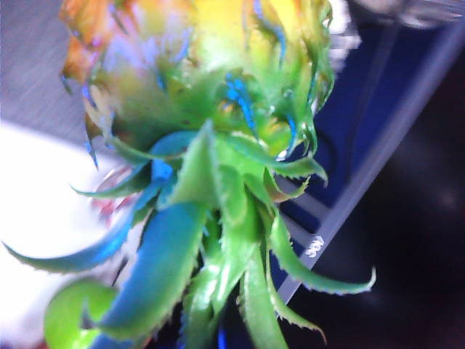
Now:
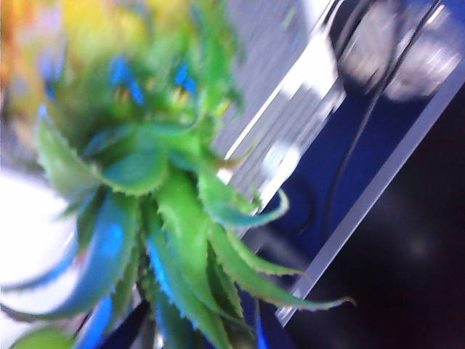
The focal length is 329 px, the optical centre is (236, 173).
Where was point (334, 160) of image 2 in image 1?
[356, 105]
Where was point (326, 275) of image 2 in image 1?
[349, 218]
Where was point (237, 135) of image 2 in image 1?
hidden
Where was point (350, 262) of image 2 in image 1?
[373, 204]
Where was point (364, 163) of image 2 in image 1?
[388, 105]
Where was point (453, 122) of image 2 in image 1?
out of view
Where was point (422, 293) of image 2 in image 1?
[449, 229]
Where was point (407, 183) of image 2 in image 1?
[433, 119]
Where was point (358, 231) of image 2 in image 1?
[381, 172]
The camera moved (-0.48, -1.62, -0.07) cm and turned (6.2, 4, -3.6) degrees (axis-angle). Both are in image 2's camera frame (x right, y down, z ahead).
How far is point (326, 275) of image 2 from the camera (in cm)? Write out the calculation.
In image 1: (349, 218)
Lens distortion: small
Without the rotation = (349, 218) rotated by (-6.2, -4, 3.6) degrees = (322, 260)
Shift in y = 260 - 275 = -15 px
Pixels from centre = 260 - 173 = 87 px
Depth = (focal length * move down - pixels from centre * move ahead) / shift = (329 * (-1.62) - 87 * (-0.07)) / (-15) = (-532.98 - (-6.09)) / (-15) = -526.89 / (-15) = 35.1 cm
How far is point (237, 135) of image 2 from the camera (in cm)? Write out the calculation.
In image 1: hidden, so can't triangulate
Estimated depth ≈ 37.6 cm
